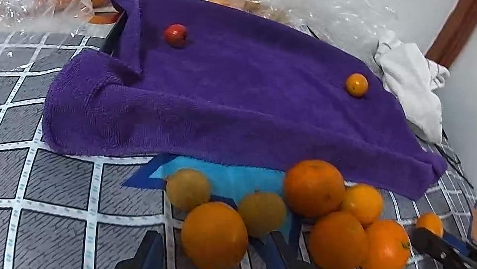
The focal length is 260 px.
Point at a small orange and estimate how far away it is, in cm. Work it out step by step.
Pixel: (314, 187)
Edges: (314, 159), (314, 217)
Size in pixels = 217 − 159 = 58 px
Actual size ≈ 3.6 cm
Distance = focal length × actual size / size in pixels = 260 × 3.6 / 58 = 16.1 cm
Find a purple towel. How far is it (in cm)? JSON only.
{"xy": [254, 91], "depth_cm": 23.0}
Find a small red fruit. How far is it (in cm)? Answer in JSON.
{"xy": [175, 33], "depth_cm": 22.6}
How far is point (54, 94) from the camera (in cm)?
12.6
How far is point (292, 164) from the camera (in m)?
0.179
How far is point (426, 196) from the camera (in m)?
0.241
